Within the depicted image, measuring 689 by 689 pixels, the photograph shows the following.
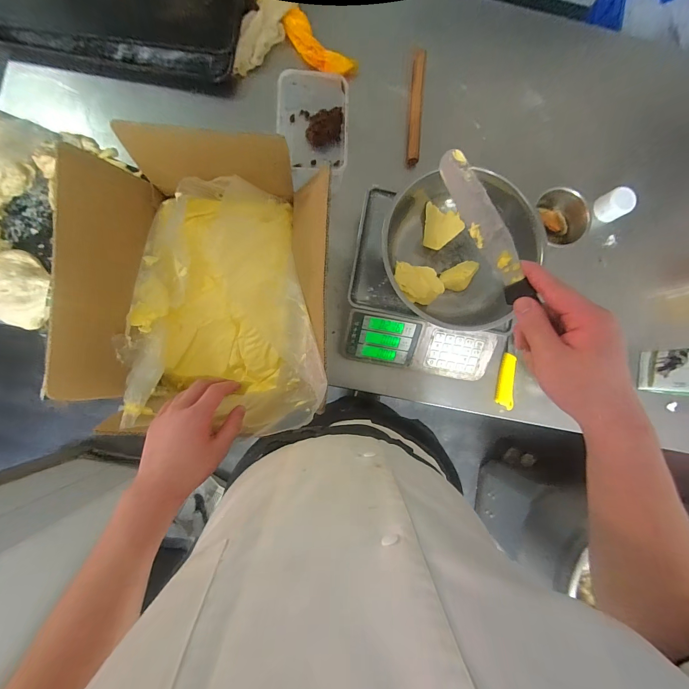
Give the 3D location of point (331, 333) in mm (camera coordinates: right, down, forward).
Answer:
(-29, -23, 755)

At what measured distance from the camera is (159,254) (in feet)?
1.891

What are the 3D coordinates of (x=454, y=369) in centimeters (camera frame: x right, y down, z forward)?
(24.3, 5.7, 71.4)

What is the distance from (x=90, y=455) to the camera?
56.95 inches

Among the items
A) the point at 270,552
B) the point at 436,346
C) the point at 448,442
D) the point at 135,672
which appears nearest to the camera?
the point at 135,672

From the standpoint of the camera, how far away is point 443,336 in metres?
0.683

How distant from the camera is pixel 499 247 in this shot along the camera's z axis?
13.33 inches

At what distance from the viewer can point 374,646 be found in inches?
6.41

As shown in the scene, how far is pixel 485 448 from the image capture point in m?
1.582

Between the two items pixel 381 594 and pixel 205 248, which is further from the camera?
pixel 205 248

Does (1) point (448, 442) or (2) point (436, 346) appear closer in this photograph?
(2) point (436, 346)

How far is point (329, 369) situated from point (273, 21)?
80.2 centimetres

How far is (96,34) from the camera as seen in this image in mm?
748

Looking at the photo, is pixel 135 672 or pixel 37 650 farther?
pixel 37 650

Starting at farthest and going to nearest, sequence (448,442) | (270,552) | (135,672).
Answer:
(448,442), (270,552), (135,672)

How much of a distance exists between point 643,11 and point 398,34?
5.473ft

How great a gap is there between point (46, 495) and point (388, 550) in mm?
1371

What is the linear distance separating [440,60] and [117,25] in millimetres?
728

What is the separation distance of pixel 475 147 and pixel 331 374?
0.639 meters

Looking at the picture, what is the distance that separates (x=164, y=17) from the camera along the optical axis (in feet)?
2.459

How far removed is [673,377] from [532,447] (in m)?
0.796

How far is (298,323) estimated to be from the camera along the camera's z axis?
51.7cm

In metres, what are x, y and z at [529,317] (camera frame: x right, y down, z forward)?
(0.185, -0.026, 0.323)
